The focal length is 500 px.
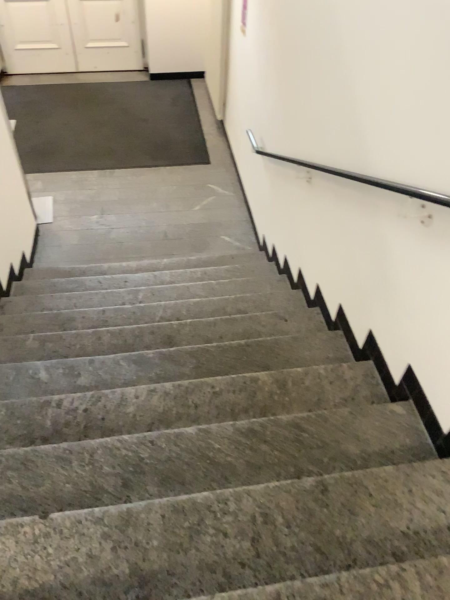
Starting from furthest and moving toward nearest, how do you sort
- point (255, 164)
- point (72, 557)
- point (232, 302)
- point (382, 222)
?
point (255, 164) → point (232, 302) → point (382, 222) → point (72, 557)

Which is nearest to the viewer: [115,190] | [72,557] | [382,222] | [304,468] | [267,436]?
[72,557]

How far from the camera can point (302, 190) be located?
2859 millimetres

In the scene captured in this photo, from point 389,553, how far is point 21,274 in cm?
329

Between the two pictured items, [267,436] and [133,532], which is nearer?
[133,532]

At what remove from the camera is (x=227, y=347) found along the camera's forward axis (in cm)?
253

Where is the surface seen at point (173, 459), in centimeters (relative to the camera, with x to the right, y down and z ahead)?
(-17, 56, 169)

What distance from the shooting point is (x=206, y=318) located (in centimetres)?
288

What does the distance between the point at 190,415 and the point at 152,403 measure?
174 millimetres

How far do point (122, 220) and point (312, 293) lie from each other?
7.68 ft

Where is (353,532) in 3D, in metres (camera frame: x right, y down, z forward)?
(0.37, 0.68, 1.41)

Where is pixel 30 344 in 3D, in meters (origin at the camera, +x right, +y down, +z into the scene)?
(-1.01, 0.27, 2.59)

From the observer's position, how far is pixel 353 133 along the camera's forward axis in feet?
6.96

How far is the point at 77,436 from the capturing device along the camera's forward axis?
1873 mm

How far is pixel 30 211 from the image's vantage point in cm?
427

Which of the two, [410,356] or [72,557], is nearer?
[72,557]

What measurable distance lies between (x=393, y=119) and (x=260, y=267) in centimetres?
212

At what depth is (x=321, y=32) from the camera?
2.37 meters

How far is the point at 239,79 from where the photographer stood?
4.39 m

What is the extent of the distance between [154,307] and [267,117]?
1542mm

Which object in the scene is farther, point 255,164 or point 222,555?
point 255,164

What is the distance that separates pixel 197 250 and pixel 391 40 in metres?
2.65

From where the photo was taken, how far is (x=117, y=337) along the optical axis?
265cm
